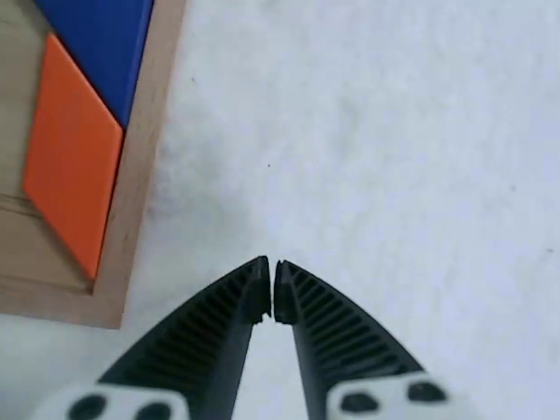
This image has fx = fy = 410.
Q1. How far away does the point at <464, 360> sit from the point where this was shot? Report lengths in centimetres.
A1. 16.1 cm

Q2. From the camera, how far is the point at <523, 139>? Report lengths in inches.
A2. 6.2 in

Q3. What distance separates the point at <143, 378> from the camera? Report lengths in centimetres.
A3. 8.3 cm

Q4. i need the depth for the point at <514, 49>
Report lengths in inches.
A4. 6.1 in

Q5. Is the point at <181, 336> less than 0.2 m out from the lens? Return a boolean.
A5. true

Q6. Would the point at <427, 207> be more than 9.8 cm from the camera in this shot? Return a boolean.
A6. true

